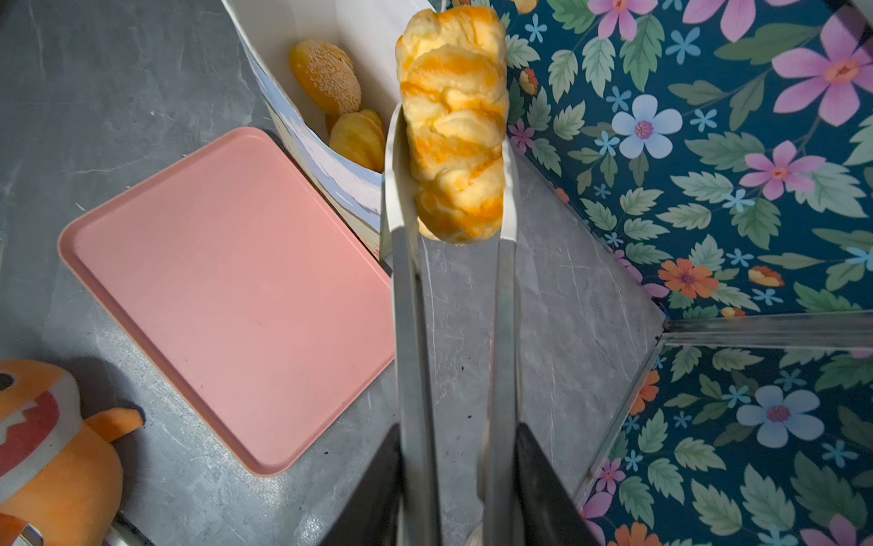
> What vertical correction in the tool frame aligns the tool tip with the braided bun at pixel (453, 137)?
up by 7.2 cm
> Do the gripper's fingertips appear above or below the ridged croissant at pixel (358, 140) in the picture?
below
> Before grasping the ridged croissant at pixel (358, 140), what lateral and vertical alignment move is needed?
left by 11.3 cm; up by 4.6 cm
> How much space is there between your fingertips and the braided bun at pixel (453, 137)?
around 11.4 cm
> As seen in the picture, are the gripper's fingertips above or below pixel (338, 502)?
above
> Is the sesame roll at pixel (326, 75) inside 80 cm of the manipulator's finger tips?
yes
